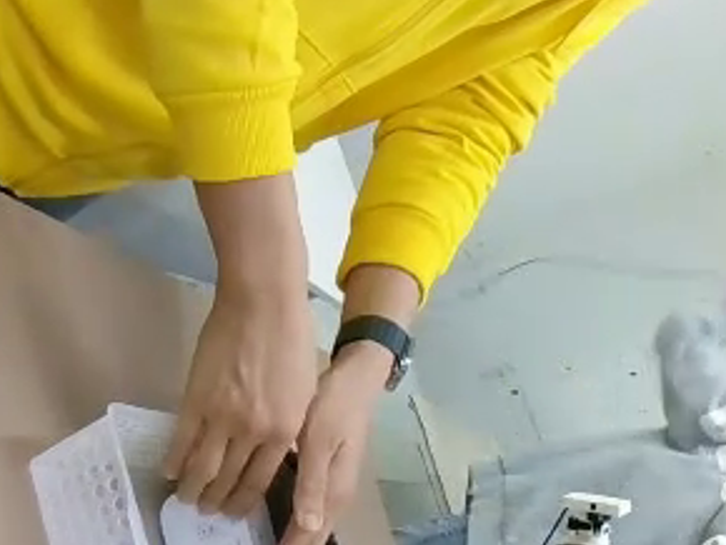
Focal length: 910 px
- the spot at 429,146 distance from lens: 0.8 meters.
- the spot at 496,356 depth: 3.8 meters.
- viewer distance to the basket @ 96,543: 0.5 meters.
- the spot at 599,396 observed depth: 3.6 meters.
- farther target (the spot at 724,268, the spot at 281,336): The spot at 724,268.
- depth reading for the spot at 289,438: 0.6 meters.
